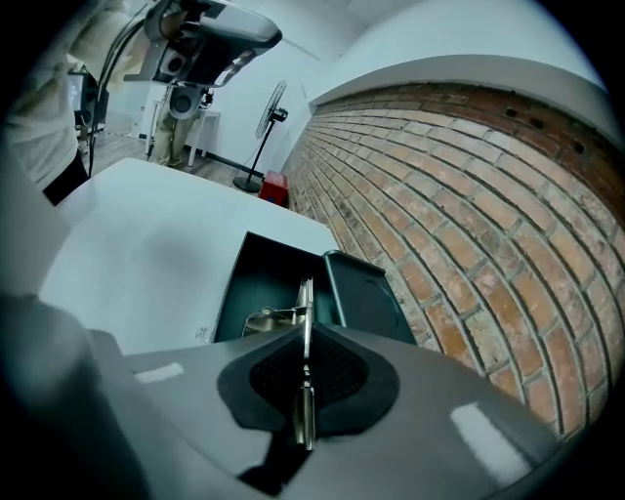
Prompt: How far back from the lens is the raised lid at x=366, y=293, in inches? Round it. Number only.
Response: 8

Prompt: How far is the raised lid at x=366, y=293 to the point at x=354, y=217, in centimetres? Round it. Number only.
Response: 40

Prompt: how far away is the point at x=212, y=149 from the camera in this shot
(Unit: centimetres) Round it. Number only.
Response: 184

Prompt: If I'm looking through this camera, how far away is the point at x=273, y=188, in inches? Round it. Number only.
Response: 45

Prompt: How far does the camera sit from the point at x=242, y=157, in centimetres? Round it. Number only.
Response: 202

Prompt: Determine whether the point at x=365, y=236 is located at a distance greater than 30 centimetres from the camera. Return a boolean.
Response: True

